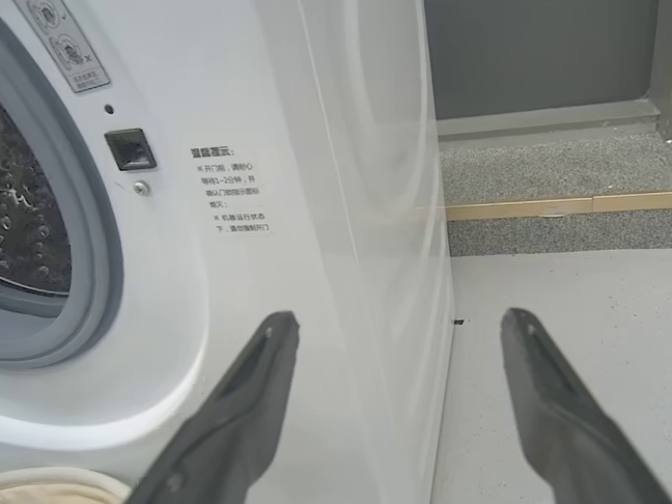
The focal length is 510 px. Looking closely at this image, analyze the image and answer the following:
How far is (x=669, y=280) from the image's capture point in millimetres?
795

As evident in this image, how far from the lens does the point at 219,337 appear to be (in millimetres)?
330

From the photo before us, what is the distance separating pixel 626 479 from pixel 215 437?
0.059 m

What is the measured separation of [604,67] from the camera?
1019mm

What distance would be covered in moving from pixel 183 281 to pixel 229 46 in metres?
0.160

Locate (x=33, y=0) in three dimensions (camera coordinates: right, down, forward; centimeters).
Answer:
(-14.4, -12.0, 25.8)

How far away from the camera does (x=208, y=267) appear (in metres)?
0.299

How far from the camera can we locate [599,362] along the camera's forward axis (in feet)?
2.264

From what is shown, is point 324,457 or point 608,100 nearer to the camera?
point 324,457

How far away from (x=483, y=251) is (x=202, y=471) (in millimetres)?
950

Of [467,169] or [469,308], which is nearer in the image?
[469,308]

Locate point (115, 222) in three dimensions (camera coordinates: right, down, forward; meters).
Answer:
(-0.133, -0.018, 0.329)

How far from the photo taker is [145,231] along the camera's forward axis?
32.4cm

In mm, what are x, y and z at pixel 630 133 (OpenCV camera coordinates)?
(630, -257, 1031)

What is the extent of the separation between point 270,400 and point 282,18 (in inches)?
7.84

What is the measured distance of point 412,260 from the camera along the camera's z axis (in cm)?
48.0

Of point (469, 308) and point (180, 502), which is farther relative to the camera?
point (469, 308)

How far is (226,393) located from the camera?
0.089m

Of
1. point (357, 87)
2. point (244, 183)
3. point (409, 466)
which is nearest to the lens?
point (244, 183)

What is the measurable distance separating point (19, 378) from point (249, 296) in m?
0.280

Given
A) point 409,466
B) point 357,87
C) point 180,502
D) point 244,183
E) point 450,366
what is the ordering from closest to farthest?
1. point 180,502
2. point 244,183
3. point 357,87
4. point 409,466
5. point 450,366

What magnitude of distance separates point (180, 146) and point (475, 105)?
99.9 centimetres

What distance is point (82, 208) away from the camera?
325 mm
